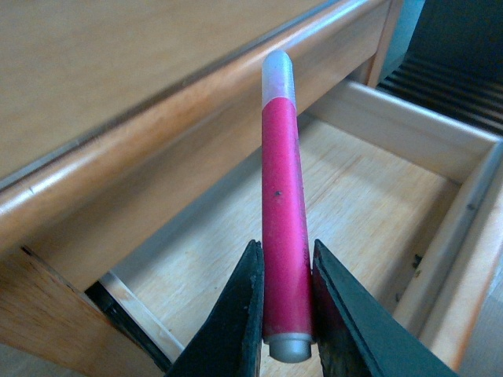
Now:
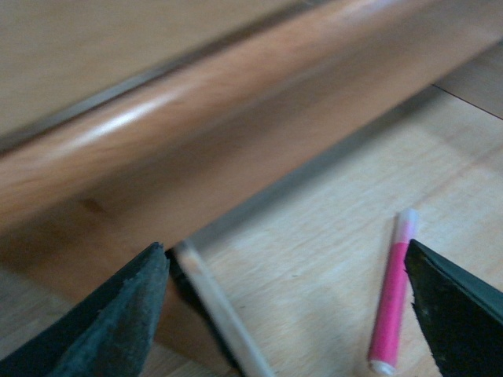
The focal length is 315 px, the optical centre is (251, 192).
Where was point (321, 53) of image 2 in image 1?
[194, 117]
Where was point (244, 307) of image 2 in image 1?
[175, 324]
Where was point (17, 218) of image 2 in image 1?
out of view
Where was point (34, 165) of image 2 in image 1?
out of view
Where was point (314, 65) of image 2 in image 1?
[191, 125]
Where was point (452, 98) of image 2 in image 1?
[321, 123]
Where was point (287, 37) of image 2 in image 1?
[168, 110]
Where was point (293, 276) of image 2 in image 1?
[214, 288]
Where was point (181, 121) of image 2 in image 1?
[98, 175]
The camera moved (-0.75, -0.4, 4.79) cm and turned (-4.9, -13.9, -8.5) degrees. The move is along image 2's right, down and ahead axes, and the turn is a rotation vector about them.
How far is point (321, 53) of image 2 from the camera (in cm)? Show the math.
In image 1: (194, 117)
Lens distortion: small
Without the rotation = (194, 117) rotated by (4.9, 13.9, 8.5) degrees = (284, 87)
Shift in x = 284 - 321 = -37 px
Pixels from centre = 284 - 251 = 33 px
Depth = (focal length * move right - pixels from centre * move ahead) / shift = (315 * (-0.75) - 33 * 4.79) / (-37) = (-236.25 - 158.07) / (-37) = -394.32 / (-37) = 10.7 cm
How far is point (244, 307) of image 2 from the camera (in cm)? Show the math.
In image 1: (175, 324)
Lens distortion: small
Without the rotation = (175, 324) rotated by (4.9, 13.9, 8.5) degrees = (238, 283)
Shift in y = 283 - 307 = -24 px
Pixels from centre = 283 - 192 = 91 px
Depth = (focal length * move down - pixels from centre * move ahead) / shift = (315 * (-0.4) - 91 * 4.79) / (-24) = (-126 - 435.89) / (-24) = -561.89 / (-24) = 23.4 cm
